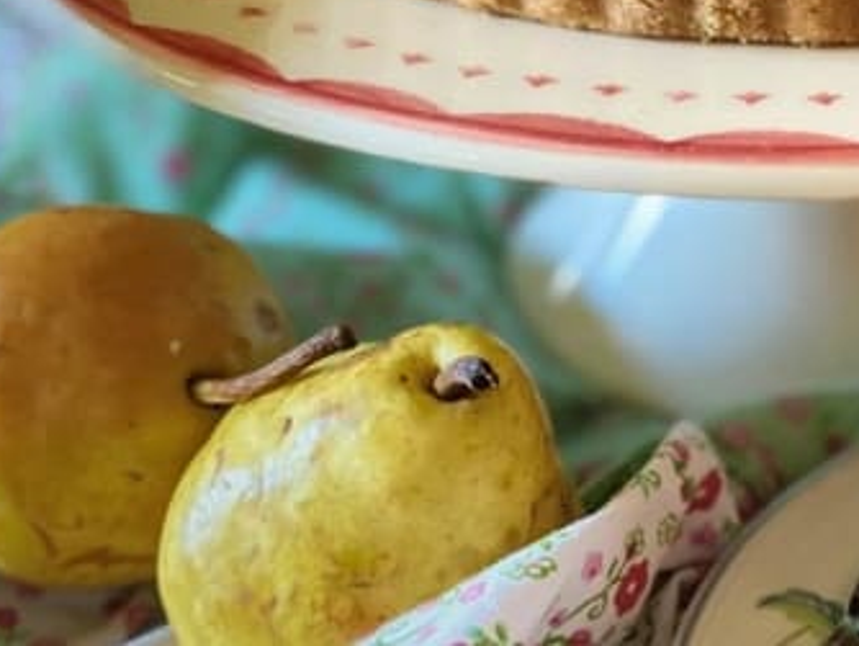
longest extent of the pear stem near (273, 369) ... 3 cm.
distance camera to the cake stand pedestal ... 64 cm.
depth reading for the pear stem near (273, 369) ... 53 cm.
